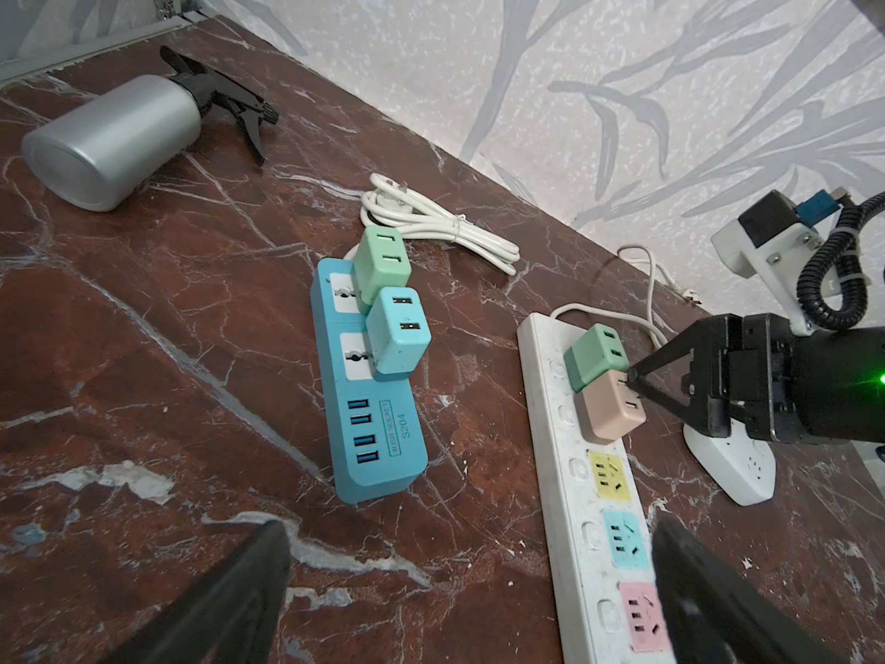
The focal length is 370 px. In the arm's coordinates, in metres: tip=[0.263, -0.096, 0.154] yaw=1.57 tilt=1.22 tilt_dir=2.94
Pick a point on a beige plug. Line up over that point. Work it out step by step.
Beige plug: pixel (611, 405)
Going straight down, the gripper lands at: (330, 612)
Offset right in the image ≈ 0.165 m
Offset up in the image ≈ 0.119 m
Image right, in the arm's axes = (cos(yaw), sin(yaw)) = (cos(1.57), sin(1.57)) = (0.001, 1.000)
Image up, in the arm's axes = (-sin(yaw), cos(yaw)) = (-1.000, 0.001)
Move = offset right × image right + offset up × image up = 0.165 × (0.001, 1.000) + 0.119 × (-1.000, 0.001) = (-0.119, 0.165) m
Target = tip + move = (0.263, -0.096) + (-0.119, 0.165) = (0.144, 0.069) m
Length of the move = √((-0.119)² + 0.165²) = 0.203 m
Lined up to begin with (within 0.02 m)? 0.203 ≥ 0.02, so no
